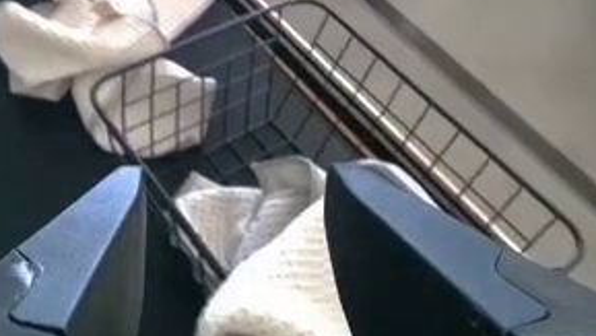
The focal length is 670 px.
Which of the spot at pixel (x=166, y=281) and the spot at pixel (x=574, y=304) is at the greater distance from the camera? My answer is the spot at pixel (x=166, y=281).
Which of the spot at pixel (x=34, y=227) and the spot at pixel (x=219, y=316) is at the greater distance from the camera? My answer is the spot at pixel (x=34, y=227).
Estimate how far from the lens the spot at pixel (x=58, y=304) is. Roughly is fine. Its depth is about 0.06 metres.
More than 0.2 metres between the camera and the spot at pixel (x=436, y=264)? No
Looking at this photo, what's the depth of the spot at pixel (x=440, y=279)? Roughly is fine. Roughly 0.08 metres.
